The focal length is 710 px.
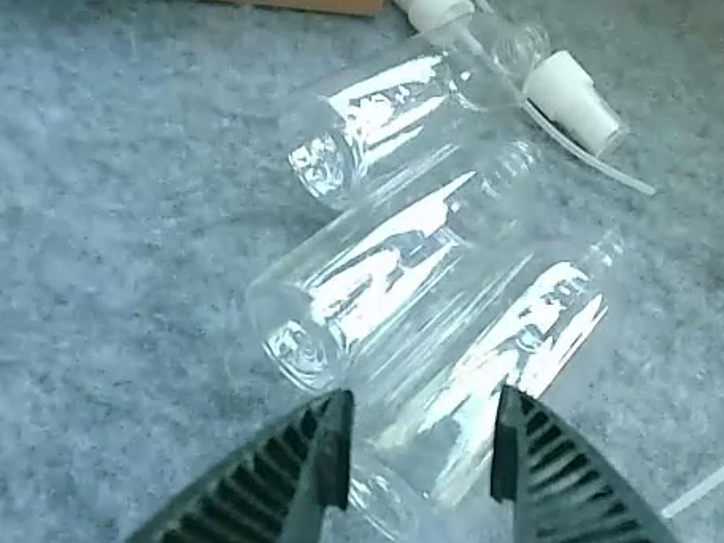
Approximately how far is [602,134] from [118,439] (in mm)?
197

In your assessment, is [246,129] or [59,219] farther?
[246,129]

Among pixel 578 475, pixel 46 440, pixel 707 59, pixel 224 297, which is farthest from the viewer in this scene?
pixel 707 59

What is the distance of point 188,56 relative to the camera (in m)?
0.269

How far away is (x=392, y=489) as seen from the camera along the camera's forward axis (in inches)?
7.45

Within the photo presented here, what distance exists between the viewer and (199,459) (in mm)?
187

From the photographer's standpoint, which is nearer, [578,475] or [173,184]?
[578,475]

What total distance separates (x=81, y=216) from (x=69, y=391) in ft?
0.188

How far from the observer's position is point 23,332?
0.654ft

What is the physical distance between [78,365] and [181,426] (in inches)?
1.28

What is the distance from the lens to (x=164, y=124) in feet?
0.817

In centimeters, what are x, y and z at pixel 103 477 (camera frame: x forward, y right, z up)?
(18.1, -6.3, -5.1)

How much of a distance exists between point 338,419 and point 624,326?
0.143 meters

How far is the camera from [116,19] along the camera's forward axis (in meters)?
0.274

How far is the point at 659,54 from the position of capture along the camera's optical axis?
0.321m

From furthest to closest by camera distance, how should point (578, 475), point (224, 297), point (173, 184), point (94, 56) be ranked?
point (94, 56)
point (173, 184)
point (224, 297)
point (578, 475)

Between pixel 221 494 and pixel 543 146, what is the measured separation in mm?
211

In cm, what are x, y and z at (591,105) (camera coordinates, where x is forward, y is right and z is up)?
(26.8, 8.7, 6.3)

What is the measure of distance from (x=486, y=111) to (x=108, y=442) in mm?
174

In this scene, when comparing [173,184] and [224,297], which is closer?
[224,297]

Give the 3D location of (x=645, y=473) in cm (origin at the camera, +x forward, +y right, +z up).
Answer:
(20.3, 8.2, -5.9)

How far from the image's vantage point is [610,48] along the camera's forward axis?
318 millimetres

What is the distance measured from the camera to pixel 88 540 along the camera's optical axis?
17.3cm
